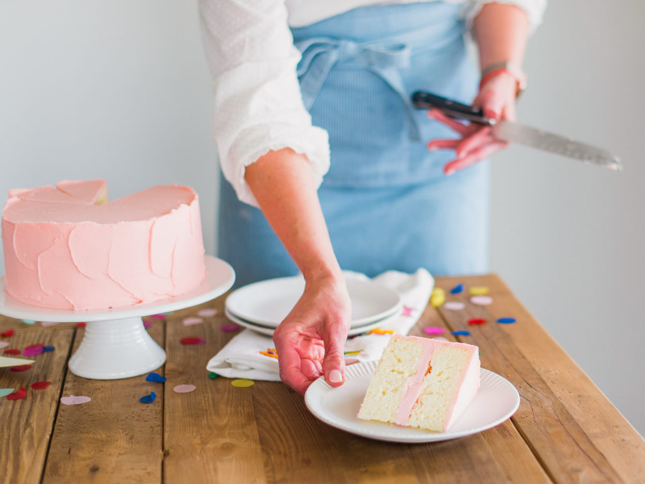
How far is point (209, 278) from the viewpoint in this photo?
100 centimetres

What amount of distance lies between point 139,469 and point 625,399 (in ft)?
5.15

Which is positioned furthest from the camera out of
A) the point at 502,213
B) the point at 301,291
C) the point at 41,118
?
the point at 502,213

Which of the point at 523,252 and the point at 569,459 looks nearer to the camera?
the point at 569,459

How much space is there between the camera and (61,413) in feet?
2.71

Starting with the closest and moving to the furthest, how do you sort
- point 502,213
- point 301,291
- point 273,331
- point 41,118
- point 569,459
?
point 569,459 → point 273,331 → point 301,291 → point 41,118 → point 502,213

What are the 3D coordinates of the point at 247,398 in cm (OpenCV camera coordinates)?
(-10, 20, 86)

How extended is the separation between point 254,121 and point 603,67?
1.24 metres

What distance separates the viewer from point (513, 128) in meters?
1.22

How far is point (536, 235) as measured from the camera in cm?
206

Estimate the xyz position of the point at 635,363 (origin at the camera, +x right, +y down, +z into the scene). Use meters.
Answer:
(0.88, 0.34, 1.86)

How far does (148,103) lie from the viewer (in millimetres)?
1799

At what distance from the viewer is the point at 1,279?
3.31 feet

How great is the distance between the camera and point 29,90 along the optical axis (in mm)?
1709

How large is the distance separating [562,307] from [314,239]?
54.1 inches

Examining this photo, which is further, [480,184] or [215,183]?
[215,183]

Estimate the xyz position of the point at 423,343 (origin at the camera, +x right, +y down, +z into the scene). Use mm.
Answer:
(115, 116, 751)

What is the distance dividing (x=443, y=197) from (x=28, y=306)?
2.92 feet

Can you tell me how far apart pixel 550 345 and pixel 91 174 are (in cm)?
132

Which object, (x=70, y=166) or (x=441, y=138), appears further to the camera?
(x=70, y=166)

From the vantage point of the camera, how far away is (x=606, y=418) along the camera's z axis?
0.78 metres

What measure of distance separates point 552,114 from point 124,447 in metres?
1.62

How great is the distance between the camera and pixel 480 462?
2.29 ft
